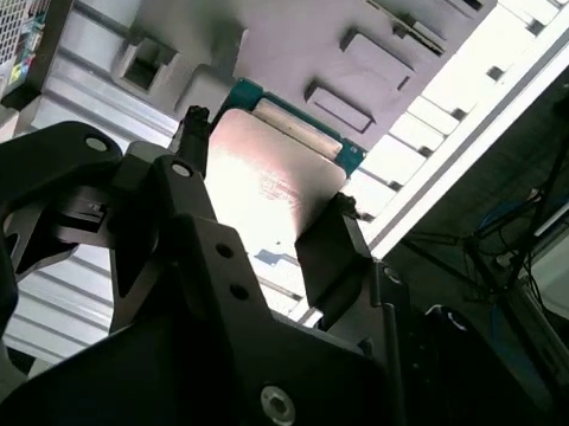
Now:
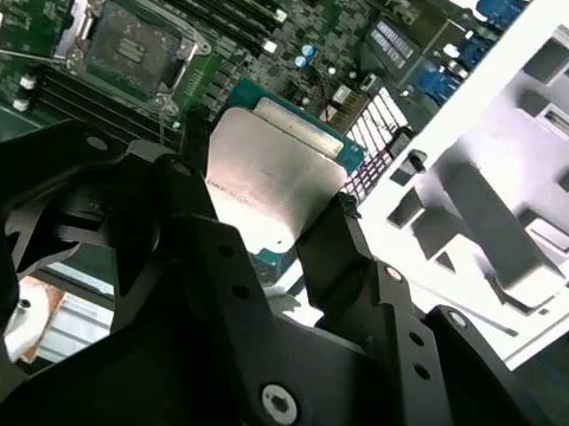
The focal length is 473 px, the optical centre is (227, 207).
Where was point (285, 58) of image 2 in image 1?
out of view
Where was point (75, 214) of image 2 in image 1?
on the gripper
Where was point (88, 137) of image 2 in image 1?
on the gripper
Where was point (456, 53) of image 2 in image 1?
out of view
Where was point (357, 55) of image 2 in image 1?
out of view
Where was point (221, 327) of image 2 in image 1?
on the gripper
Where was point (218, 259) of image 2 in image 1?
on the gripper
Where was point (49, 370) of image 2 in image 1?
on the gripper
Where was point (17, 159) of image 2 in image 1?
on the gripper
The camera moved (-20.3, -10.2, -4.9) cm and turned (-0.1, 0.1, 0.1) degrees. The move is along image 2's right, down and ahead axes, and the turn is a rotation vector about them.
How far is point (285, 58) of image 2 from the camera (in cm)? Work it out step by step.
In image 1: out of view, so can't triangulate
Estimated depth: about 34.7 cm
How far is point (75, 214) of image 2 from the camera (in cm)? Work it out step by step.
In image 1: it moves with the camera, so can't triangulate
Estimated depth: about 10.2 cm
